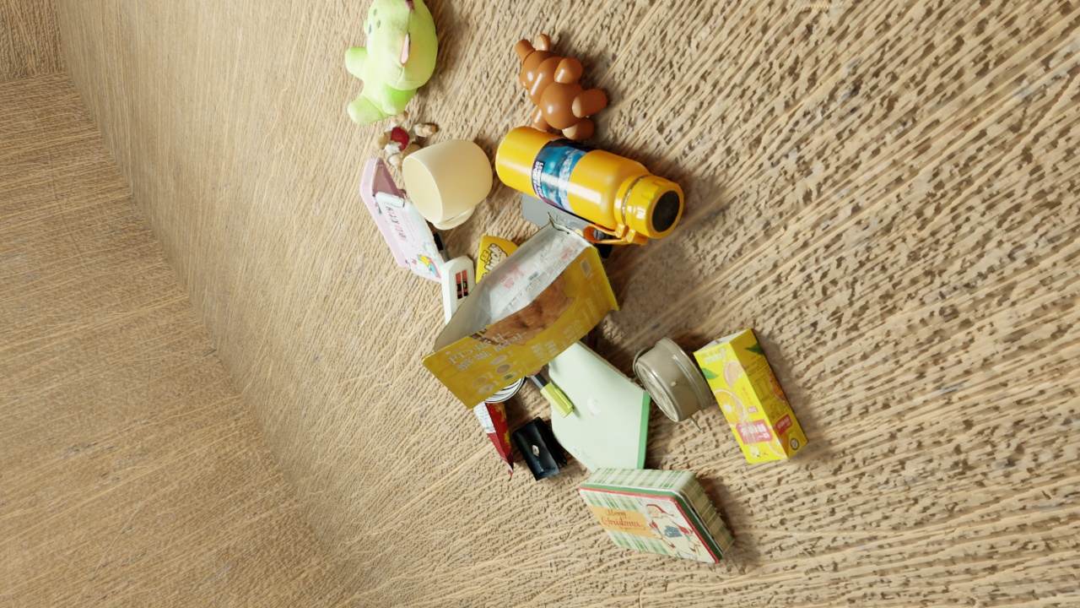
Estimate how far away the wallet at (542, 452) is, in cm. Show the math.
Edge pixels: (526, 423), (555, 474)
Physical size ≈ 9.3 cm
Size in pixels = sqrt((555 - 526)^2 + (474 - 423)^2) = 59 px
Focal length ≈ 770 px
Depth = focal length * physical size / size in pixels = 770 * 9.3 / 59 = 121.4 cm
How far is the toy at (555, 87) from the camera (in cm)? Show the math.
Edge pixels: (544, 34), (545, 131)
Physical size ≈ 10.9 cm
Size in pixels = sqrt((545 - 544)^2 + (131 - 34)^2) = 97 px
Depth = focal length * physical size / size in pixels = 770 * 10.9 / 97 = 86.5 cm
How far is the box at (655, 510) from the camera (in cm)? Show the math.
Edge pixels: (582, 496), (724, 522)
Physical size ≈ 18.8 cm
Size in pixels = sqrt((724 - 582)^2 + (522 - 496)^2) = 144 px
Depth = focal length * physical size / size in pixels = 770 * 18.8 / 144 = 100.5 cm
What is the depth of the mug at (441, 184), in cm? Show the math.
Edge pixels: (402, 178), (493, 178)
Physical size ≈ 12.3 cm
Size in pixels = 493 - 402 = 91 px
Depth = focal length * physical size / size in pixels = 770 * 12.3 / 91 = 104.1 cm
